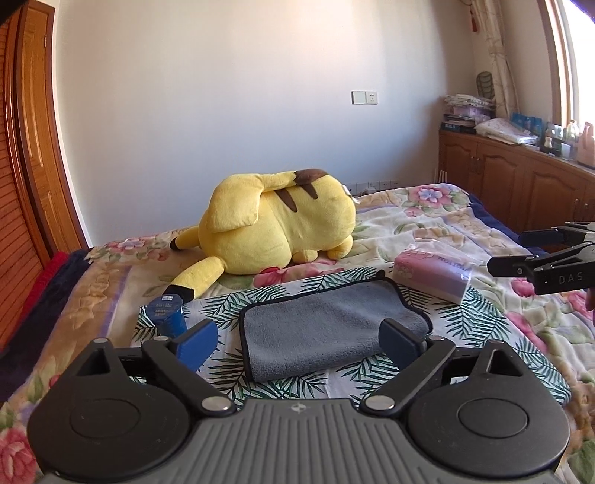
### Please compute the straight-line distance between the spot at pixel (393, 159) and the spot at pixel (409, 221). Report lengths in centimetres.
99.8 centimetres

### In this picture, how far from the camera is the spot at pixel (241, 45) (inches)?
44.4 inches

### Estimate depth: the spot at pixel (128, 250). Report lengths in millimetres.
719 millimetres

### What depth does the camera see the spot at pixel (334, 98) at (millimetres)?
1374 millimetres

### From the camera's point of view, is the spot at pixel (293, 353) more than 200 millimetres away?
yes

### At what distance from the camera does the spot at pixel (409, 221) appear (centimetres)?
79.4 centimetres

